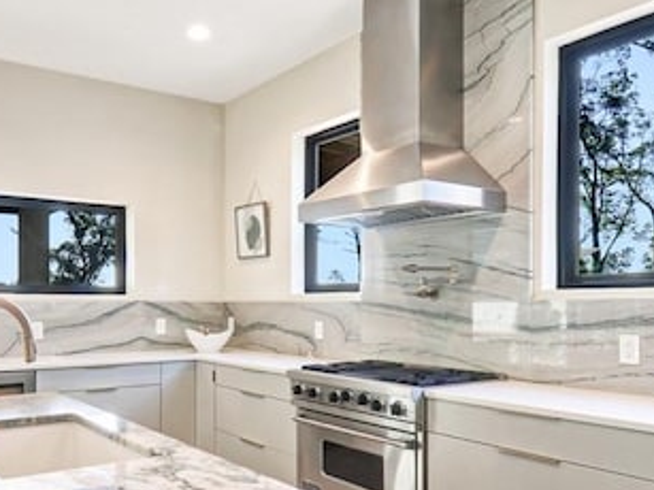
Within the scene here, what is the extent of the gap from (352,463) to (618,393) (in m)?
1.06

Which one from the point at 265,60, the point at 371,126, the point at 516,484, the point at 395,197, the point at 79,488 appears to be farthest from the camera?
the point at 265,60

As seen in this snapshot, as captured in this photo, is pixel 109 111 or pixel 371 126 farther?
pixel 109 111

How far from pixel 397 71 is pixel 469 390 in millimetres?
1505

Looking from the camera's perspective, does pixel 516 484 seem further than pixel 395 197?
No

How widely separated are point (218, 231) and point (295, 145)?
3.18ft

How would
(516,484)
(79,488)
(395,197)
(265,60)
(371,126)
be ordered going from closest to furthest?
1. (79,488)
2. (516,484)
3. (395,197)
4. (371,126)
5. (265,60)

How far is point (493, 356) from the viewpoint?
2.92 m

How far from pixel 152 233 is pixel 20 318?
3.08m

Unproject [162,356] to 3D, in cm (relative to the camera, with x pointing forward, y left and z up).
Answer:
(382, 103, -70)

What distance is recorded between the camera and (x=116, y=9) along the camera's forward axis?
128 inches

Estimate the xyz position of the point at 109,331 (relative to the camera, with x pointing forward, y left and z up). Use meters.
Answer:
(4.05, 1.46, -0.57)

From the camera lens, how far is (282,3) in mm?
3327

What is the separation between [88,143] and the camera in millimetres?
4117

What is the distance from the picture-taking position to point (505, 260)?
2927mm

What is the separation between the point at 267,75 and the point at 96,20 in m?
1.24

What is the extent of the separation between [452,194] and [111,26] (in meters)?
2.06

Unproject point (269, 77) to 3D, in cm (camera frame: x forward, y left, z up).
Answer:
(434, 41, 109)

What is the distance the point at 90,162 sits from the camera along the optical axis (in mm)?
4112

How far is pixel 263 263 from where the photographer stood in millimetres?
4311

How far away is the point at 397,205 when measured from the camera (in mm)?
2731

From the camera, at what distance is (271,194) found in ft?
14.1

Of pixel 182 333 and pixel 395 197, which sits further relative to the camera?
pixel 182 333
